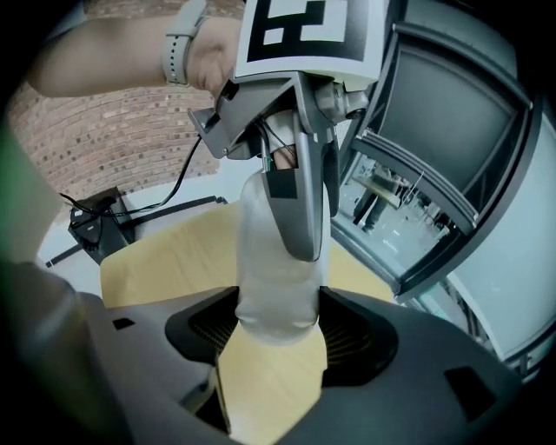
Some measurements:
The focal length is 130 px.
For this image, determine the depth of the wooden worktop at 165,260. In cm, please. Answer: 24.2 cm
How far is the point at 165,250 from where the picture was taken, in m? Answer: 0.258 m
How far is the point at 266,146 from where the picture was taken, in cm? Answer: 7.6 cm
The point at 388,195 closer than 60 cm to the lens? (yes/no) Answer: no
